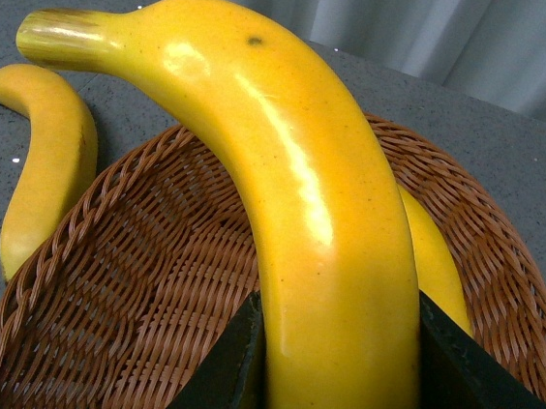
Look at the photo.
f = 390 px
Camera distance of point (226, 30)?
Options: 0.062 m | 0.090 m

0.090 m

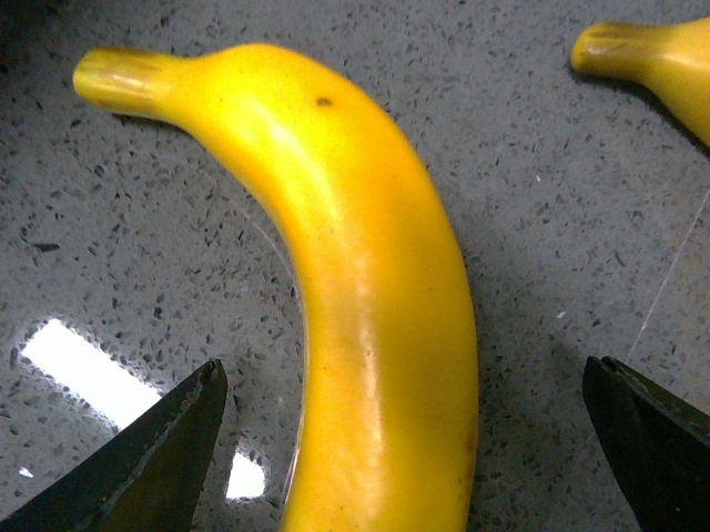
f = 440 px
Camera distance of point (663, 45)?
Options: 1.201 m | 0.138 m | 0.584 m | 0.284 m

0.138 m

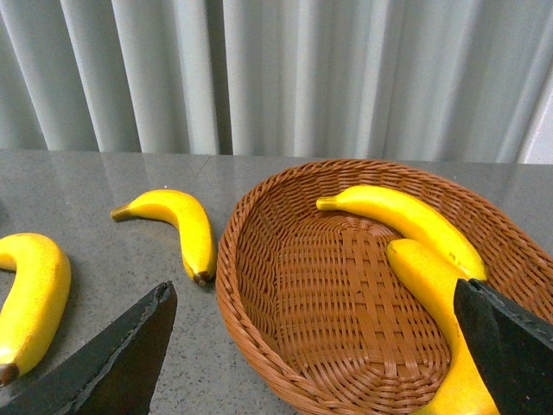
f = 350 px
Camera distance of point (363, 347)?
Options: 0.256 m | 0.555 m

0.256 m

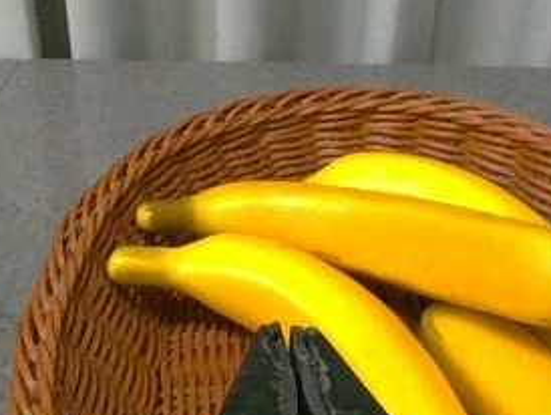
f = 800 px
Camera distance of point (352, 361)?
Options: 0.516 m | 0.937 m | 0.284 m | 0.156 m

0.284 m

